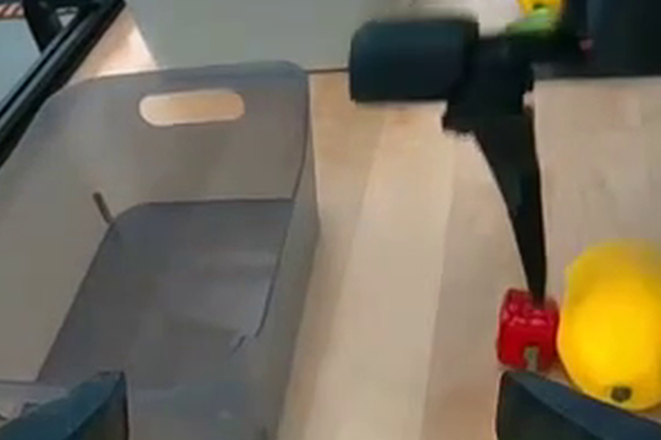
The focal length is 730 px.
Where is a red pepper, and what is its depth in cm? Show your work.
Pixel: (527, 319)
Edges: (500, 328), (556, 332)
Apparent size = √((556 − 500)² + (332 − 328)²) = 56 px
Actual size ≈ 2.1 cm
Distance from the camera = focal length × actual size / apparent size = 730 × 2.1 / 56 = 27.4 cm
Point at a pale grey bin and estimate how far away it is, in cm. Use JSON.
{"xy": [127, 259], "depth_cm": 40.2}
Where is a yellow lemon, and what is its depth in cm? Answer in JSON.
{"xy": [632, 308], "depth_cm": 25.3}
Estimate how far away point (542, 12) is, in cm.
43.4
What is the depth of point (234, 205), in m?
0.41
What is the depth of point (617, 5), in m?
0.17
